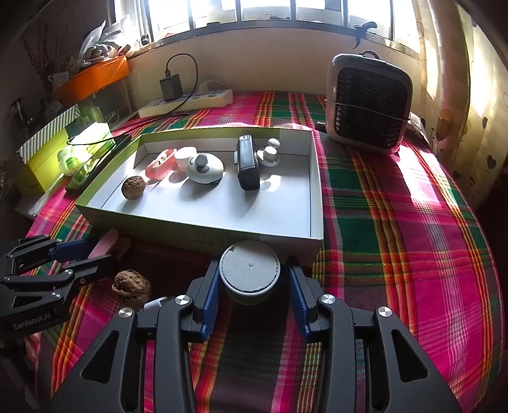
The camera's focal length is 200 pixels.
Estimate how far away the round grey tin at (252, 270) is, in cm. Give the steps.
Actual span: about 3.4 cm
Edges: (223, 284), (278, 258)
Apparent span = sqrt((278 - 223)^2 + (284 - 258)^2) = 61 px
Distance from the camera = focal length * actual span / apparent span = 200 * 3.4 / 61 = 11.1 cm
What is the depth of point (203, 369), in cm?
9.0
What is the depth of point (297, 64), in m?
0.39
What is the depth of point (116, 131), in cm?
39.6
